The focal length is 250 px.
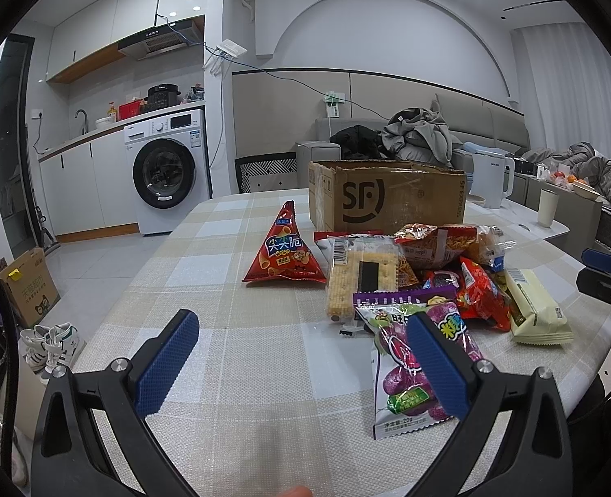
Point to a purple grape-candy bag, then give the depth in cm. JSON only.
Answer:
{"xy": [411, 375], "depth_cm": 14.6}

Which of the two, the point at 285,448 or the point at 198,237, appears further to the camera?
the point at 198,237

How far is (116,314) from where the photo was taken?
9.16 inches

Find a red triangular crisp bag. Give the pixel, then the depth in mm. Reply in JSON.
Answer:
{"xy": [285, 251], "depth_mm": 297}

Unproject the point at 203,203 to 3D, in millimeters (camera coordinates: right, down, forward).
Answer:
(-309, -135, 703)

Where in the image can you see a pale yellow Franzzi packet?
(533,306)

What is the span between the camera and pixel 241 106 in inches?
81.93

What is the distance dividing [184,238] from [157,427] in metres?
0.393

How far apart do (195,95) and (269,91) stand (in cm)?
71.5

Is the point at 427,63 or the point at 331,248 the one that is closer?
the point at 331,248

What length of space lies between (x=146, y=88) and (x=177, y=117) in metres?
0.974

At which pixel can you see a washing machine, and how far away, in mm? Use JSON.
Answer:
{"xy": [167, 174], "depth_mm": 1776}

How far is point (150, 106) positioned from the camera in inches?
65.39

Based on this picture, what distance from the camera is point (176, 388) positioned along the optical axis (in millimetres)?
157

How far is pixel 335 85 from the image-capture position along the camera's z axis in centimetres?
206.8

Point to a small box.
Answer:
[27, 285]

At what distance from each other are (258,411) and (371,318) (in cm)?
11.5

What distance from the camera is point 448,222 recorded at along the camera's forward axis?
1.182ft

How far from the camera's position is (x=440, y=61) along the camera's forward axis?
6.496ft

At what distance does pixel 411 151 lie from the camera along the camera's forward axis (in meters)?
2.007

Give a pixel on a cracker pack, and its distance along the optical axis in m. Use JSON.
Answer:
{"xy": [362, 277], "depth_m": 0.232}

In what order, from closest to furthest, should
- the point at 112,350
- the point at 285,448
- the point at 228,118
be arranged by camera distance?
the point at 285,448
the point at 112,350
the point at 228,118

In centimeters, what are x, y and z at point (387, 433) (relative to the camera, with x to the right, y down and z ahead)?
(5.4, 12.3, 12.4)
